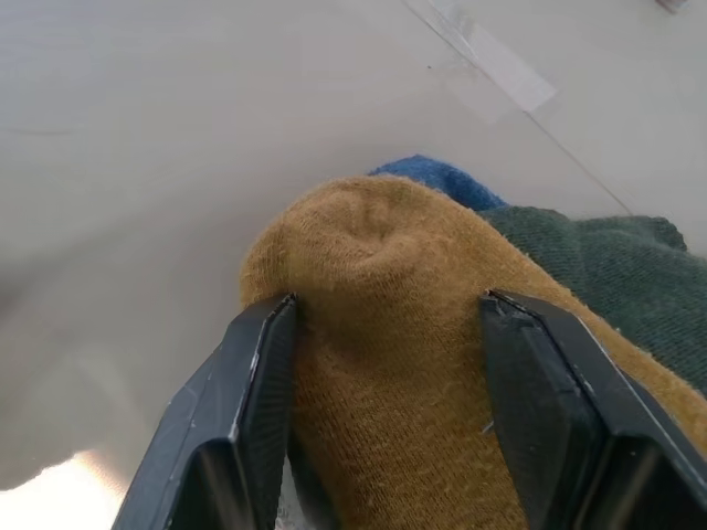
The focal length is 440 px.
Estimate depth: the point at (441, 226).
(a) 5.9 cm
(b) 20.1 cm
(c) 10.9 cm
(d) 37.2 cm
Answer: c
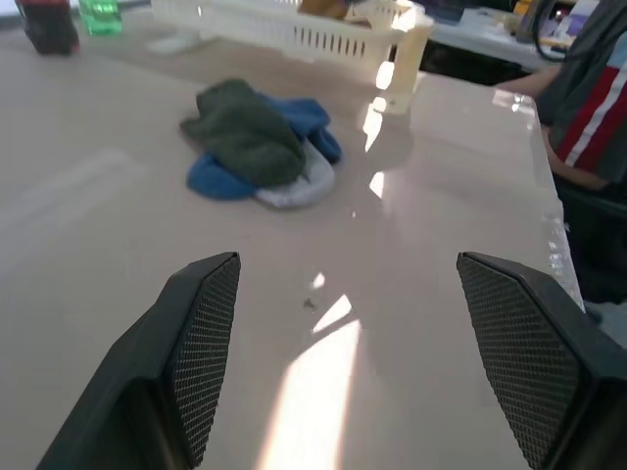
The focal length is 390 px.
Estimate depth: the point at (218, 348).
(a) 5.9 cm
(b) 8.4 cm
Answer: b
